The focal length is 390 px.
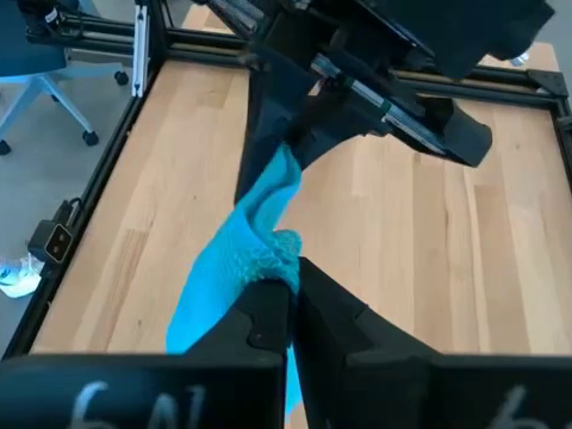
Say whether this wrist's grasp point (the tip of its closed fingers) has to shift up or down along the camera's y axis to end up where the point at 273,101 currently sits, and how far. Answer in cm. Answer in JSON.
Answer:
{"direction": "up", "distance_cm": 7.0}

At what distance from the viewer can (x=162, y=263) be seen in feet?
1.74

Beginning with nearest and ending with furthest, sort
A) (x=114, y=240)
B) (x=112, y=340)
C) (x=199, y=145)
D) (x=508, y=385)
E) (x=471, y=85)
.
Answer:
(x=508, y=385) < (x=112, y=340) < (x=114, y=240) < (x=199, y=145) < (x=471, y=85)

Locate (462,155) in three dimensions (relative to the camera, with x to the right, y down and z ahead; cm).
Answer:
(8.8, -3.0, 20.2)

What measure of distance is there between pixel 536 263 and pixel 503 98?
0.32 m

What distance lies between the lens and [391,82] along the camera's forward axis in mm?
196

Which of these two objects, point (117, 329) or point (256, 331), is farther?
point (117, 329)

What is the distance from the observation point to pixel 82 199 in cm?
56.3

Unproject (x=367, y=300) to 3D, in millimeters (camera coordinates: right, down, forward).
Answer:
(106, 113, 523)

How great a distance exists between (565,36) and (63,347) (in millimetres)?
2683

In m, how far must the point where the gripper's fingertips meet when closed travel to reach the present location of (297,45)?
0.11

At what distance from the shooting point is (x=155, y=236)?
21.60 inches

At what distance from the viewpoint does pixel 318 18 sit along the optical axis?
6.74 inches

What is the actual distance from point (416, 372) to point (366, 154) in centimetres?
63.1

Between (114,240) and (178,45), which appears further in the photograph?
(178,45)

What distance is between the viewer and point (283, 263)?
3.87 inches

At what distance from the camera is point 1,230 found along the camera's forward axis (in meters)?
1.41

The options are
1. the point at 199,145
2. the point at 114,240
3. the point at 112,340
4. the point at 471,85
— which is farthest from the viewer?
the point at 471,85

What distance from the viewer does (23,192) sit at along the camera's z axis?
150.0 centimetres

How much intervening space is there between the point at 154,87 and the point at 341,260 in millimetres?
466

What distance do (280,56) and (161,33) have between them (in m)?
0.64

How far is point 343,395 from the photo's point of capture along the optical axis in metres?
0.06

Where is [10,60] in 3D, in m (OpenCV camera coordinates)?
(-0.960, -0.538, 1.262)

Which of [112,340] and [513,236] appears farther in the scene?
[513,236]

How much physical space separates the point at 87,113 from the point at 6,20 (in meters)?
0.48

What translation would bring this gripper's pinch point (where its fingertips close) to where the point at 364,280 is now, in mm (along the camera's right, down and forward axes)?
(103, 71, 426)

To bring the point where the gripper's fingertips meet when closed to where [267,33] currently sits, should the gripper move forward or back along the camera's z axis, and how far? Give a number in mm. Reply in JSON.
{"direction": "forward", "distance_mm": 57}
